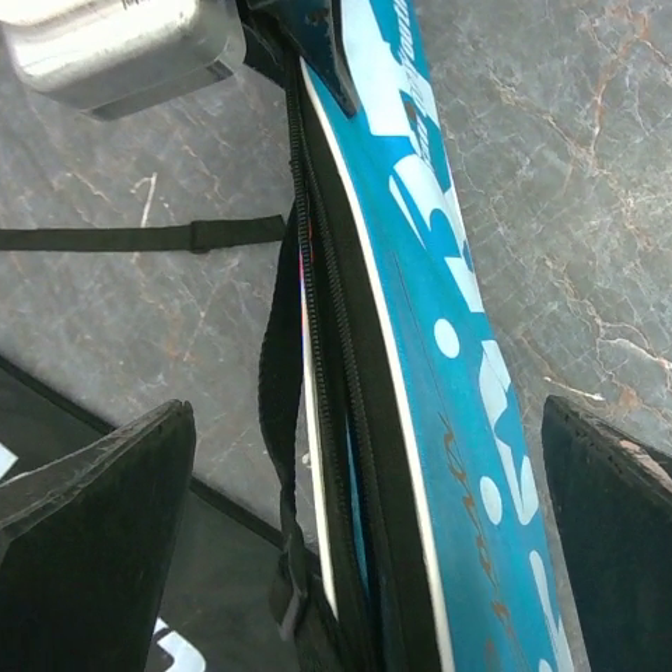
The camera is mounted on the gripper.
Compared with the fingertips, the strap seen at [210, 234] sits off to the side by 11 cm to the left.
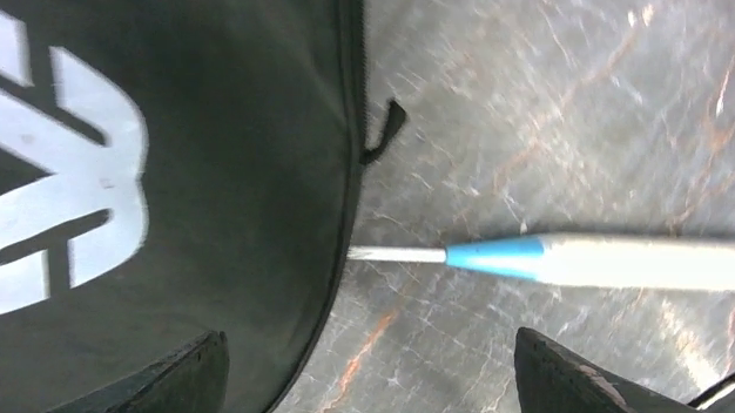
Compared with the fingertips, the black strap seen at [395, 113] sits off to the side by 1 cm to the right.
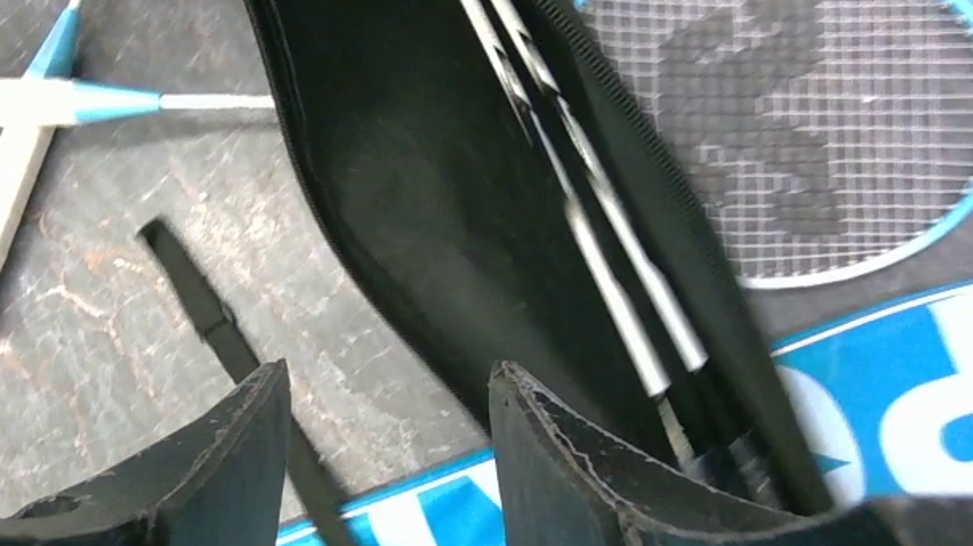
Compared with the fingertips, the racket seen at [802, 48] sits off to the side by 22 cm to the right.
